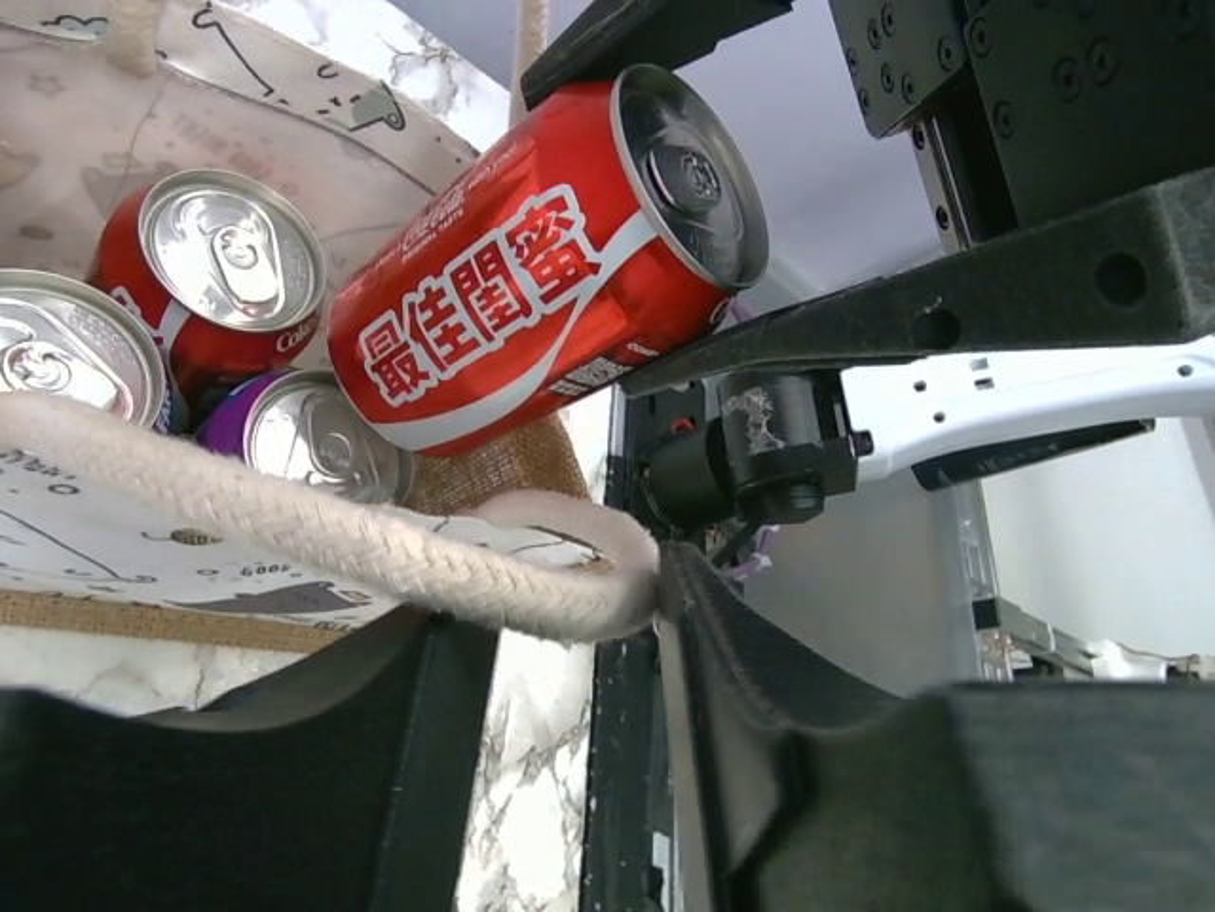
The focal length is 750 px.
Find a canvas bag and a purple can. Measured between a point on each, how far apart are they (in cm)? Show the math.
Canvas bag: at (128, 94), depth ≈ 21.5 cm
Purple can: at (289, 422), depth ≈ 22.0 cm
Gap across the image ≈ 10.6 cm
Depth gap = 22.0 - 21.5 = 0.5 cm
Total distance = sqrt(gap across the image^2 + depth gap^2) = sqrt(10.6^2 + 0.5^2) = 10.6 cm
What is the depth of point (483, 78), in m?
0.504
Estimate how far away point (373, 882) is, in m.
0.071
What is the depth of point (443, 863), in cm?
9.7
